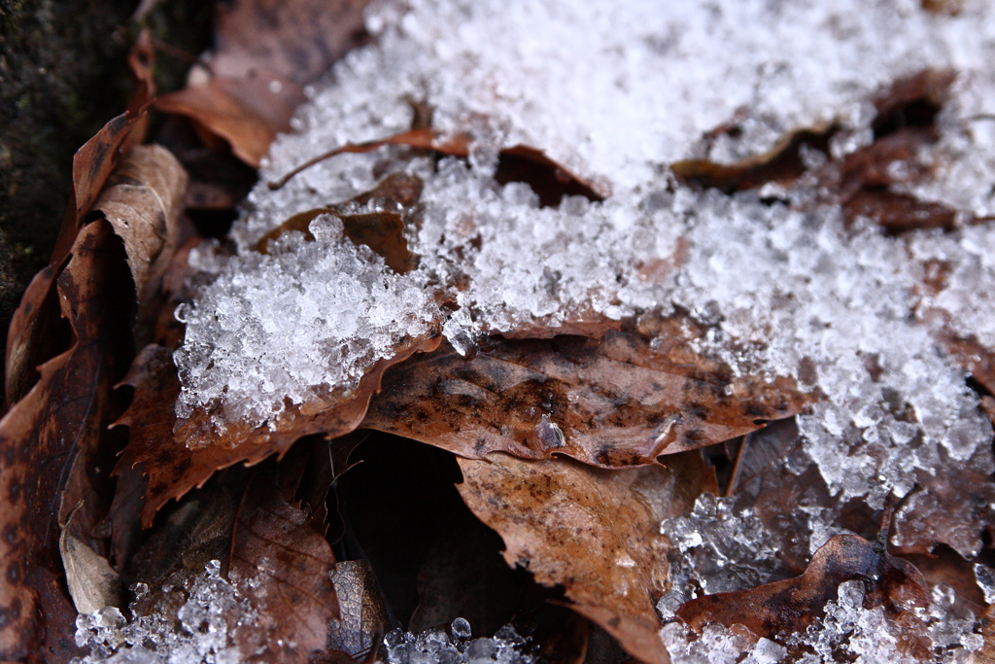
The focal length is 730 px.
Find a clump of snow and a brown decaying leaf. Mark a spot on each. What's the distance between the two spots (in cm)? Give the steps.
Clump of snow: pixel (294, 324), depth ≈ 13.0 cm
Brown decaying leaf: pixel (578, 400), depth ≈ 13.3 cm
Difference in the image plane ≈ 5.3 cm
Depth difference = 13.3 - 13.0 = 0.3 cm
Total distance = sqrt(difference in the image plane^2 + depth difference^2) = sqrt(5.3^2 + 0.3^2) = 5.3 cm
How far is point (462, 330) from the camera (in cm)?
13.1
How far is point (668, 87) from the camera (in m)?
0.188
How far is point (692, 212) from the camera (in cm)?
17.2
